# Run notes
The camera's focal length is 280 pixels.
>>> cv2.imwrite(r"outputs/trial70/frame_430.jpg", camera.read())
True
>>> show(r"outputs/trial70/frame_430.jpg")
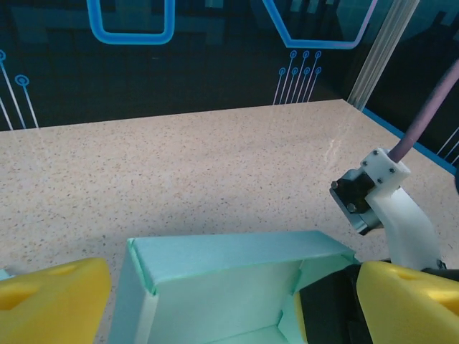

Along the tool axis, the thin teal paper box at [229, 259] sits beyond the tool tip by 62 mm.
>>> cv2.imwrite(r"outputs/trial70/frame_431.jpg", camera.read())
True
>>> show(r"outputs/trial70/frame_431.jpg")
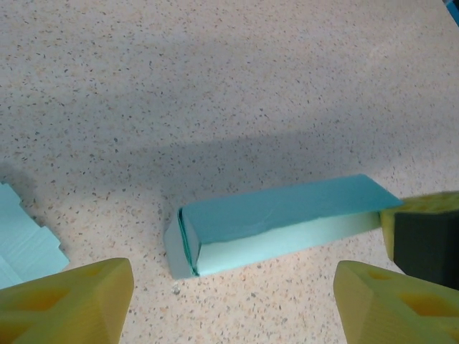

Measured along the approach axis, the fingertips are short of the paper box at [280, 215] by 73 mm.
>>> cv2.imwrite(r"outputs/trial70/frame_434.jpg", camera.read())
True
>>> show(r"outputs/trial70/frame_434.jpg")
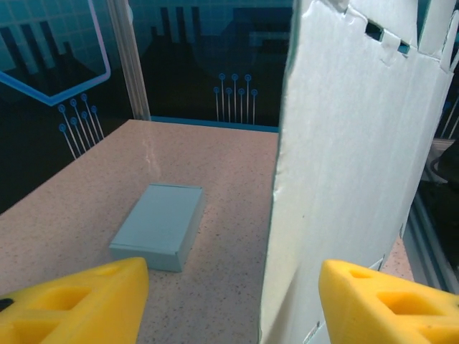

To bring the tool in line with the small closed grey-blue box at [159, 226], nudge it left.
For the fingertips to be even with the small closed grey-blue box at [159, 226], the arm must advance 273 mm.
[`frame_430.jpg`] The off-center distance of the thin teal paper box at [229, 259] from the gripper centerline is 2 mm to the left.
